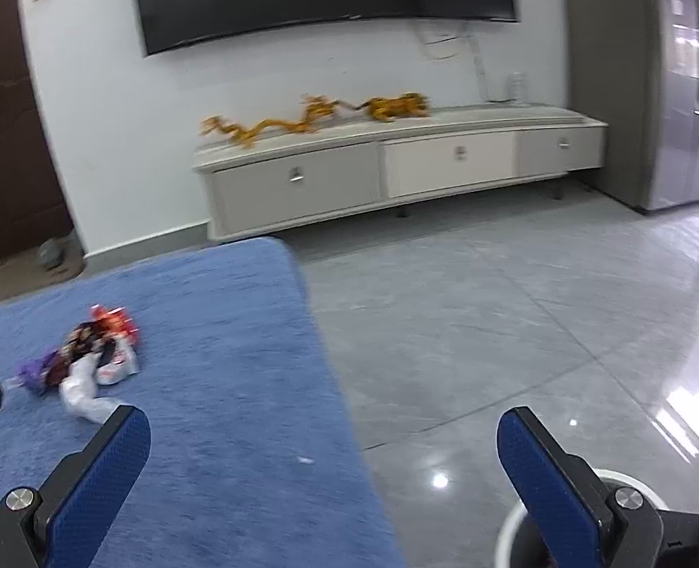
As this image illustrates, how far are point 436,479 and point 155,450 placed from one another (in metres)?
0.60

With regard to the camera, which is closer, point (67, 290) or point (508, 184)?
point (67, 290)

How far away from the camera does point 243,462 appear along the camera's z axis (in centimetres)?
27.2

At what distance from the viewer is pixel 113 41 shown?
1.16 metres

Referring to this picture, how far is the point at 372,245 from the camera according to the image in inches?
60.12

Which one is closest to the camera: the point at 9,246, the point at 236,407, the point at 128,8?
the point at 236,407

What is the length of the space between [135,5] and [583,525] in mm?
1637

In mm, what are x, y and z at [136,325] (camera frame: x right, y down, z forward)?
(-241, 46, 426)

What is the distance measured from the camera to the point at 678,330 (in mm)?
965

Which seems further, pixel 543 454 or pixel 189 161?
pixel 189 161

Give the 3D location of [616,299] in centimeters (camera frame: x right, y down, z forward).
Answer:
(84.9, 4.5, 112.5)

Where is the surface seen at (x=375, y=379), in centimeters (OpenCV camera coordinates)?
(6.3, 22.5, 96.8)

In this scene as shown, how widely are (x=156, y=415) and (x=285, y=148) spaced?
1152 millimetres

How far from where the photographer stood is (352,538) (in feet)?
0.72

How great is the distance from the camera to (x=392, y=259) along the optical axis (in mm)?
1430

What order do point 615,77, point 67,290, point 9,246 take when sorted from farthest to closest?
1. point 9,246
2. point 615,77
3. point 67,290

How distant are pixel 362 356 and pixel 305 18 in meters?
1.20

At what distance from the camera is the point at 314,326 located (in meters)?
0.41

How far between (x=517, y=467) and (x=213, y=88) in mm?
1607

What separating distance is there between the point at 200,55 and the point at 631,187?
1966 millimetres

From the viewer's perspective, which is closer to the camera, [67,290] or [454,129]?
[67,290]

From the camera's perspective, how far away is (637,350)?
0.93 m

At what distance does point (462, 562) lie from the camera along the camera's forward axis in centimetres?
57.1
